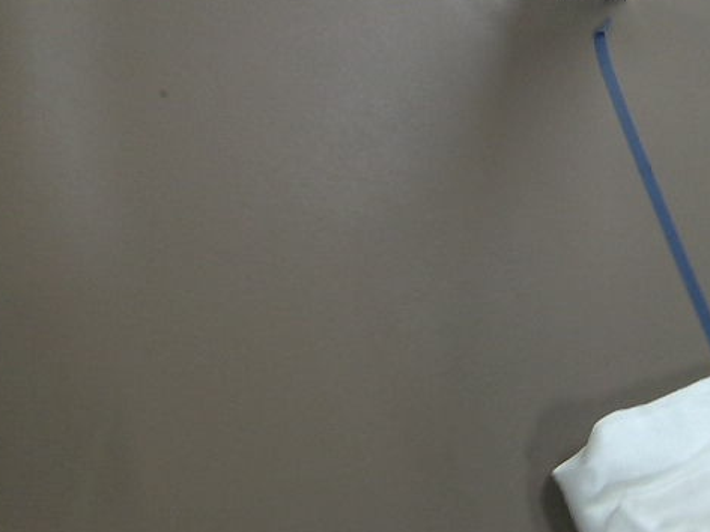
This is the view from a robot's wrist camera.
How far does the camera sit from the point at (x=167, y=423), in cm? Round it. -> 31 centimetres
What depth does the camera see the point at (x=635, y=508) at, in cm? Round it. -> 32 centimetres
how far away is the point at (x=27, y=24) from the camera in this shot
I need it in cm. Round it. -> 39 centimetres
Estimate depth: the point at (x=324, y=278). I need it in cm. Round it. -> 35 centimetres
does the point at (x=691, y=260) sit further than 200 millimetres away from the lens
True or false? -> true
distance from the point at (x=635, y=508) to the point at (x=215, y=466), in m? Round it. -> 0.20 metres
